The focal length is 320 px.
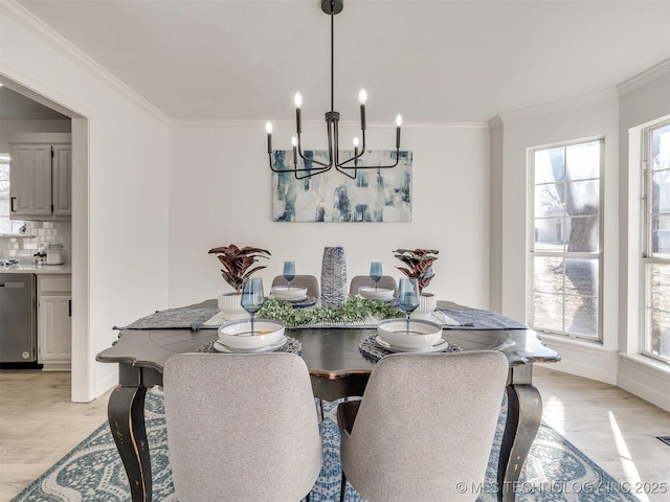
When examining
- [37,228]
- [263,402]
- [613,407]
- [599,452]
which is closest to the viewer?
[263,402]

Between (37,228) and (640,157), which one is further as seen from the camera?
(37,228)

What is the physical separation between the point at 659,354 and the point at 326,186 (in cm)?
316

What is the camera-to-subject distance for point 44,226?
134 inches

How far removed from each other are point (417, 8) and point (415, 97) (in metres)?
1.14

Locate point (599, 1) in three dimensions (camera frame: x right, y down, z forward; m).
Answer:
(1.42, -1.34, 1.74)

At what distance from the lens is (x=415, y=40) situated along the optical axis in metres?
2.06

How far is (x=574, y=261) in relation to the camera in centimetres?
302

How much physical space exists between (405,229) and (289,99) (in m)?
1.76

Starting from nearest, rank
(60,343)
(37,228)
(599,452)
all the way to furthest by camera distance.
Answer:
(599,452), (60,343), (37,228)

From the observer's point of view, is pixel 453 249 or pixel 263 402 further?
pixel 453 249

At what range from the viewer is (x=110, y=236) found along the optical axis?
266cm

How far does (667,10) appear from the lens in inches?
71.1

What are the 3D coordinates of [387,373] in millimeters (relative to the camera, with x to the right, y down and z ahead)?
(146, 339, 896)

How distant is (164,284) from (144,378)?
2542mm

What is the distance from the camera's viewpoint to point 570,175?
3037 millimetres

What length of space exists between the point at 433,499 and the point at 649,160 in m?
3.07

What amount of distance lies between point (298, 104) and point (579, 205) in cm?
281

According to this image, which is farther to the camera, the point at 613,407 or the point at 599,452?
the point at 613,407

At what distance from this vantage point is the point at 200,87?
2738 millimetres

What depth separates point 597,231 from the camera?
2898mm

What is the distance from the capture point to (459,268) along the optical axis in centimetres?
358

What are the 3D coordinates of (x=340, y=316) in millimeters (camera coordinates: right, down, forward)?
(30, 339, 1683)
